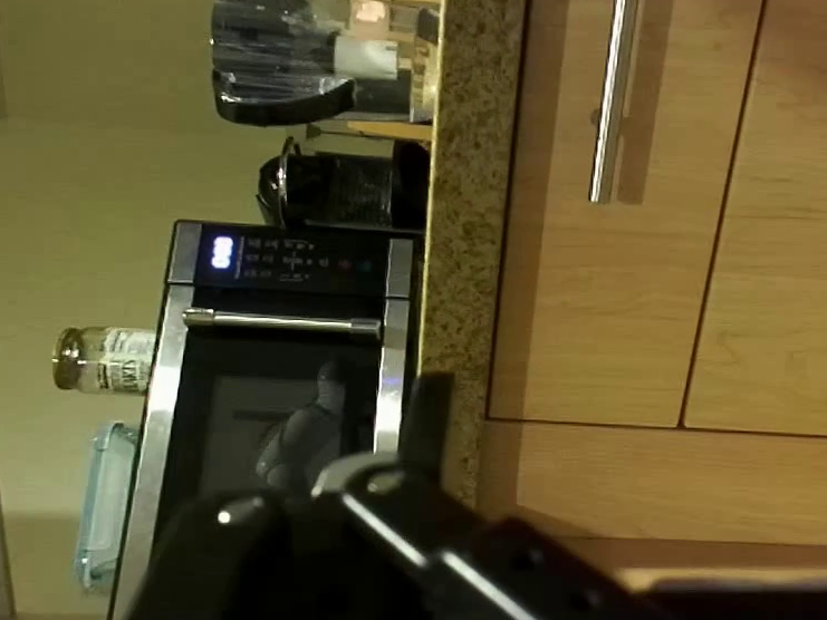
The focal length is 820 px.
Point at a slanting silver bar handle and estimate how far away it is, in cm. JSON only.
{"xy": [200, 318], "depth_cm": 87.7}
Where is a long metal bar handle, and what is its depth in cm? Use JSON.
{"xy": [627, 36], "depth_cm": 40.3}
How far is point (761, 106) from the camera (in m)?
0.450
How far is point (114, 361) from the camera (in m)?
1.057
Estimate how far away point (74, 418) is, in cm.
195.5
